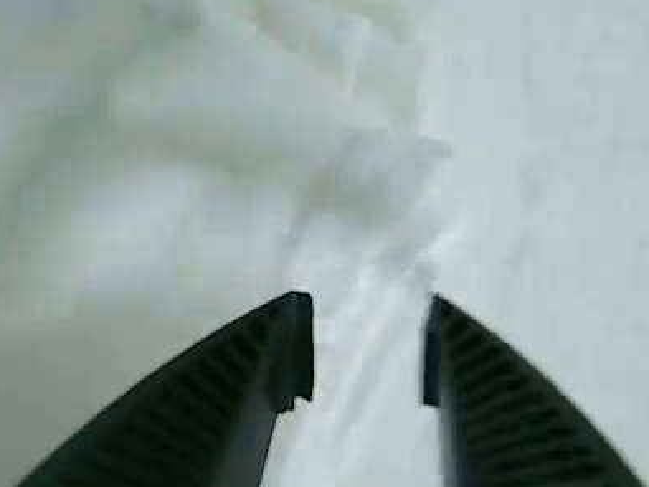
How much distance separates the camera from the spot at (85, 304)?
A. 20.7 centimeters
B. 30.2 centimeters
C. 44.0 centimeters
A
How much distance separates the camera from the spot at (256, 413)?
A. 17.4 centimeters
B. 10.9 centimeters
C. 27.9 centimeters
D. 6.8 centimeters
B
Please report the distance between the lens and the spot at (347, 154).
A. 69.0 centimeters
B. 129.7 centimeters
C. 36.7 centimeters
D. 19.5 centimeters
D
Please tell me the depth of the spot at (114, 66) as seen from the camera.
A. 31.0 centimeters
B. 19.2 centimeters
B
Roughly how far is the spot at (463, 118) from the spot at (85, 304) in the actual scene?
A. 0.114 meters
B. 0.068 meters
A
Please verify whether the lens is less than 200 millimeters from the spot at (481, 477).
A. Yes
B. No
A
